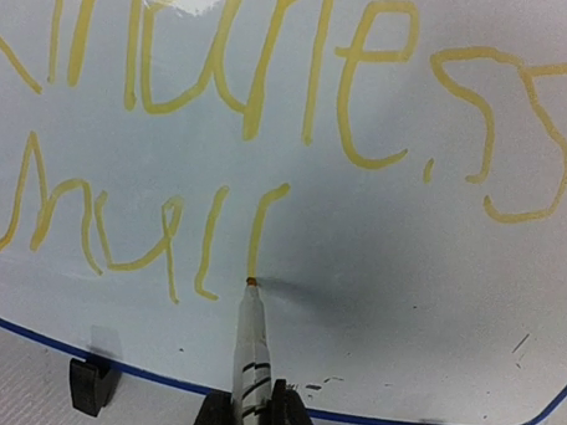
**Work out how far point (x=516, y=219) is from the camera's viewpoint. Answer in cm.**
12.4 centimeters.

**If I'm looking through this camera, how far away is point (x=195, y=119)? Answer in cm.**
It's about 11.6 centimeters away.

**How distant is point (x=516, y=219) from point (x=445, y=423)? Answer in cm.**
Close to 11.5 centimeters.

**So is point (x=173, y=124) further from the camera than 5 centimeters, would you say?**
Yes.

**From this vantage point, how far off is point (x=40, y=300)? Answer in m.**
Its depth is about 0.159 meters.

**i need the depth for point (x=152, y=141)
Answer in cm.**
It's 12.0 centimeters away.

